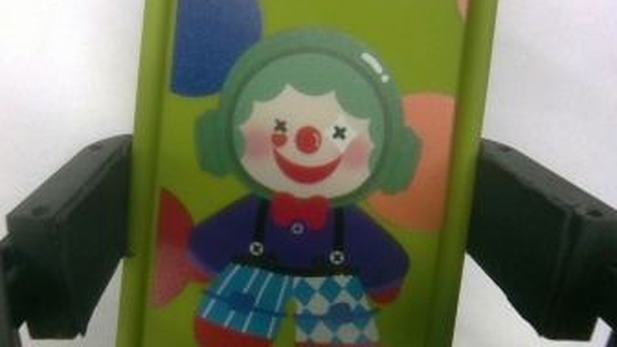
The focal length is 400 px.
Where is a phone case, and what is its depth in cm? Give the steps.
Pixel: (320, 15)
Endpoints: (137, 112), (478, 138)
Apparent span = sqrt((478 - 137)^2 + (138 - 112)^2) = 342 px
Actual span ≈ 6.7 cm
Depth = focal length * actual span / apparent span = 400 * 6.7 / 342 = 7.8 cm
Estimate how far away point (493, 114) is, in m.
0.149
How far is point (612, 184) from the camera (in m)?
0.149
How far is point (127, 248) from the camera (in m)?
0.083
